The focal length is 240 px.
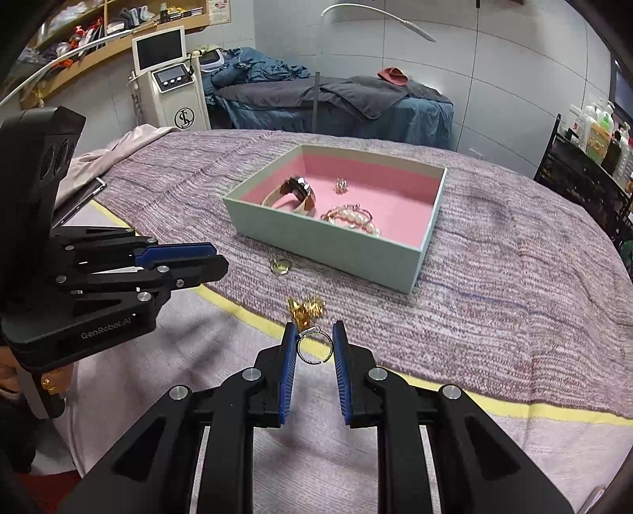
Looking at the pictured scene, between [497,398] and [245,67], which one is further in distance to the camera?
[245,67]

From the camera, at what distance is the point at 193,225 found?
268 millimetres

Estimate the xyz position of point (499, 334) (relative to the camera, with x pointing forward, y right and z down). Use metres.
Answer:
(0.142, 0.141, 0.052)

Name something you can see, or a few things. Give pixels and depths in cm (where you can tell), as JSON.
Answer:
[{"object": "gold leaf brooch", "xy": [307, 308], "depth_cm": 17.8}, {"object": "small gold ring", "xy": [280, 266]}, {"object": "white machine", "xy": [170, 79]}, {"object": "watch", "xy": [299, 194], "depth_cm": 26.9}, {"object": "small gold earring", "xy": [341, 185], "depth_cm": 28.7}, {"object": "pearl bracelet", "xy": [356, 218]}]

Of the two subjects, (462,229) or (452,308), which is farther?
(462,229)

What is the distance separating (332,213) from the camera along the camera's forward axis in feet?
0.848

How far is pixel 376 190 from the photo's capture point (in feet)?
0.939

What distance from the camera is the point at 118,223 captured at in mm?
283

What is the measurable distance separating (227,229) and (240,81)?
5.965ft

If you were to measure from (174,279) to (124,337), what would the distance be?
0.148 feet

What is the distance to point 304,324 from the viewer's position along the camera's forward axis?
0.173m

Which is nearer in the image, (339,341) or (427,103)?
(339,341)

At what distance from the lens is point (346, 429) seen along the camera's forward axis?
0.389 feet

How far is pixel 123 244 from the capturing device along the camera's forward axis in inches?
4.71

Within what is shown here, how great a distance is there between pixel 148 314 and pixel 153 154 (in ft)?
1.948

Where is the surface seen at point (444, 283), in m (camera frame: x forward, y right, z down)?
(0.185, 0.108, 0.015)

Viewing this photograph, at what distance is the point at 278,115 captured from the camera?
1.004 meters

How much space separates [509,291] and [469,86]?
50.05 inches
